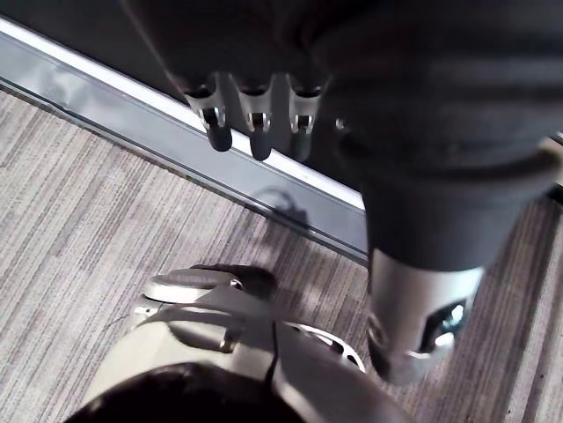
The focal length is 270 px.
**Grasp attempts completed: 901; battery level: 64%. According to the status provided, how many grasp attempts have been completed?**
901 grasp attempts

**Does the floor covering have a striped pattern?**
Yes, it does.

**Please tell me whether the carpet seen at 79,221 or the point at 127,112 is farther from the camera. Answer in a sentence.**
Between the carpet seen at 79,221 and the point at 127,112, the more distant from the lens is the carpet seen at 79,221.

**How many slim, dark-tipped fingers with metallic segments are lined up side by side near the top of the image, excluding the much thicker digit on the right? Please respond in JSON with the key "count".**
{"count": 3}

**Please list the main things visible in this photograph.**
Robotic hand, carpet, grey edging strip, pale mechanical parts

